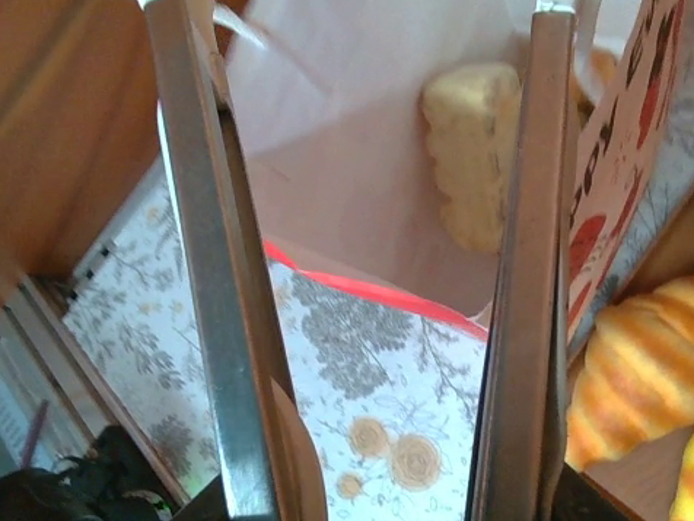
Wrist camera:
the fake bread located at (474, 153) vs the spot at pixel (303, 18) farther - the fake bread located at (474, 153)
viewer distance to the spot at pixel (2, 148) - 54 cm
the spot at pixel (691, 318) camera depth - 31 cm
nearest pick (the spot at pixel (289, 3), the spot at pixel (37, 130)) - the spot at pixel (289, 3)
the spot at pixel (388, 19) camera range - 26 cm
